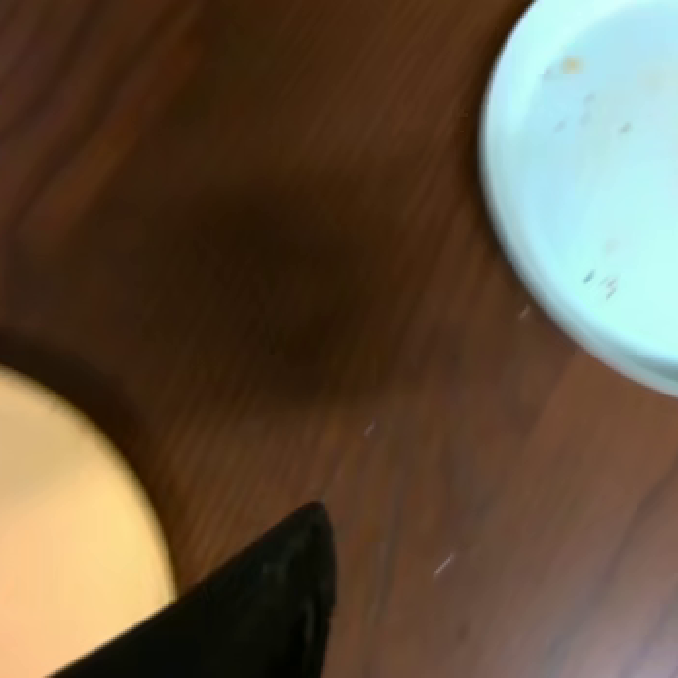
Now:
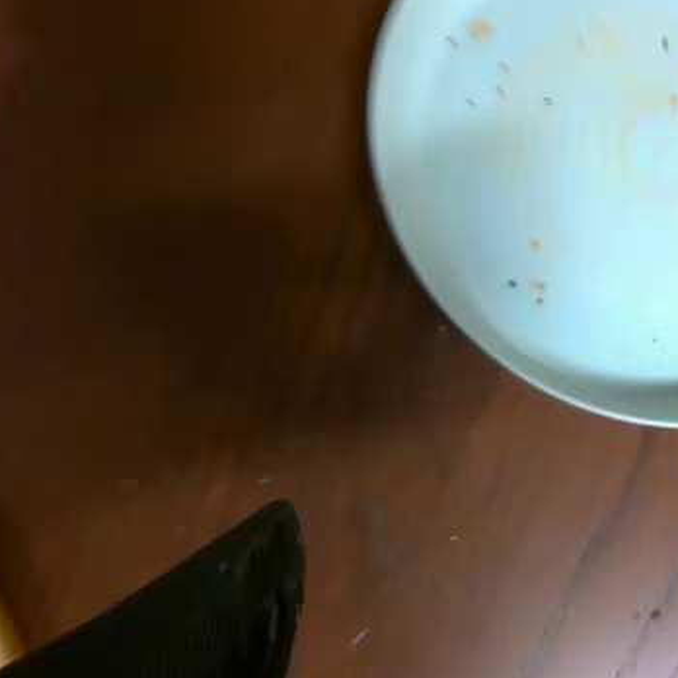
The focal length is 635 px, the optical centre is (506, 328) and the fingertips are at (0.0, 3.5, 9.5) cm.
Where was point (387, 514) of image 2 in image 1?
[473, 464]
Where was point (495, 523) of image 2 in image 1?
[564, 478]
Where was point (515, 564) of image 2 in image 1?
[578, 516]
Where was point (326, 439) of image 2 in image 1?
[425, 396]
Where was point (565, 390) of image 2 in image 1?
[630, 369]
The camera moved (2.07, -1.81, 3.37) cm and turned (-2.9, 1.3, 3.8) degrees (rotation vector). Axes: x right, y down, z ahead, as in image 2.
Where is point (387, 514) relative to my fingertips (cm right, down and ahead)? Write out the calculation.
Same point in image 1: (473, 464)
Lens distortion: small
Without the rotation = (473, 464) rotated by (2.9, -1.3, -3.8) degrees = (467, 433)
Parallax in y = 433 - 514 = -81 px
Pixels from centre = 433 - 328 = 105 px
Depth = (focal length · move down - pixels from centre · move ahead) / parallax = (635 · (-1.81) - 105 · 3.37) / (-81) = (-1149.35 - 353.85) / (-81) = -1503.2 / (-81) = 18.6 cm
Right of the camera = (x - centre x) · depth / focal length = (387 - 506) · 18.6 / 635 = -3.5 cm
Down from the camera = (y - centre y) · depth / focal length = (514 - 328) · 18.6 / 635 = 5.4 cm
From the fingertips = (right, down, depth) - fingertips = (-3.5, 5.4, 18.6) - (0.0, 3.5, 9.5) = (-3.5, 1.9, 9.1) cm
Would closing now pinch that exact spot? no
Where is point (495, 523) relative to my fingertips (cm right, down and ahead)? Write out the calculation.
Same point in image 1: (564, 478)
Lens distortion: small
Without the rotation = (564, 478) rotated by (2.9, -1.3, -3.8) degrees = (558, 441)
Parallax in y = 441 - 523 = -82 px
Pixels from centre = 441 - 328 = 113 px
Depth = (focal length · move down - pixels from centre · move ahead) / parallax = (635 · (-1.81) - 113 · 3.37) / (-82) = (-1149.35 - 380.81) / (-82) = -1530.16 / (-82) = 18.7 cm
Right of the camera = (x - centre x) · depth / focal length = (495 - 506) · 18.7 / 635 = -0.3 cm
Down from the camera = (y - centre y) · depth / focal length = (523 - 328) · 18.7 / 635 = 5.7 cm
From the fingertips = (right, down, depth) - fingertips = (-0.3, 5.7, 18.7) - (0.0, 3.5, 9.5) = (-0.3, 2.2, 9.2) cm
Would closing now pinch that exact spot? no
